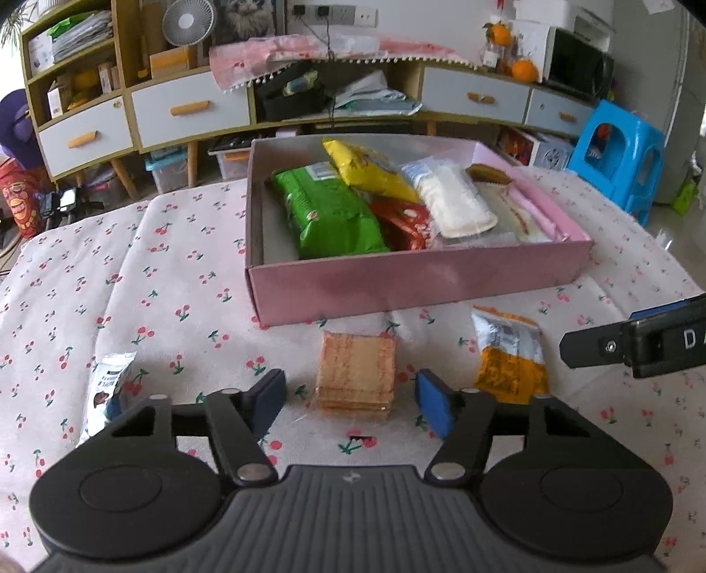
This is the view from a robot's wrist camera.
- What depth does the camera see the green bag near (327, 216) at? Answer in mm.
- Close to 190 millimetres.
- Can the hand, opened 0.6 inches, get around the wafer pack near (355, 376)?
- nope
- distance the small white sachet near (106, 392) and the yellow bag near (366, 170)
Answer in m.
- Approximately 0.211 metres.
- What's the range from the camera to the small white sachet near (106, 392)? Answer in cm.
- It's 13.0 centimetres away.
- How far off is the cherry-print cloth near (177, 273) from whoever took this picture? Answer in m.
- Estimated at 0.217 metres.
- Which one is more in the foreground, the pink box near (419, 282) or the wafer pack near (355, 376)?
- That would be the wafer pack.
